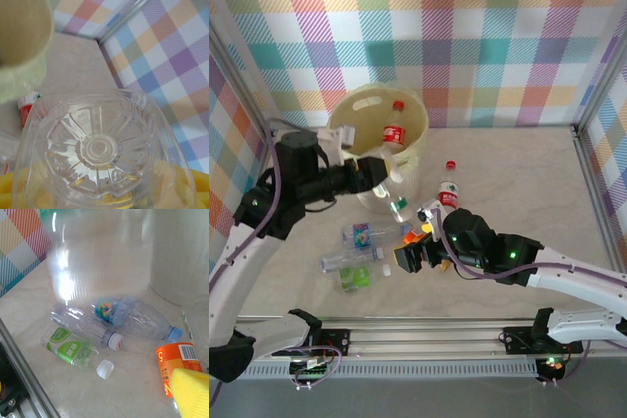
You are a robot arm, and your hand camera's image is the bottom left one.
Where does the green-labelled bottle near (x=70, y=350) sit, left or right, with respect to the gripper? Left.
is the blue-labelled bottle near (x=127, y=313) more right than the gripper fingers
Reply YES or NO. YES.
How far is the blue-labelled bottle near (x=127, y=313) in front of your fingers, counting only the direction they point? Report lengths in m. Roughly 0.228 m.
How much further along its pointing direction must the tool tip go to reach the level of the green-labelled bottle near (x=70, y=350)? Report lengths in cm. Roughly 19.7 cm.
